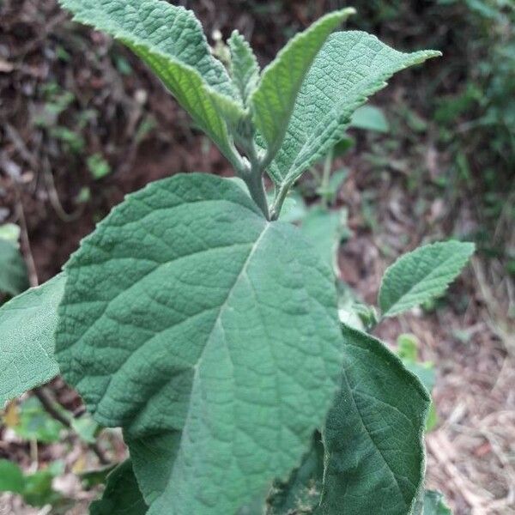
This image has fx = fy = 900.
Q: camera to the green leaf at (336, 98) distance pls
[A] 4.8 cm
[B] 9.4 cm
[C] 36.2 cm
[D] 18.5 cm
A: [C]
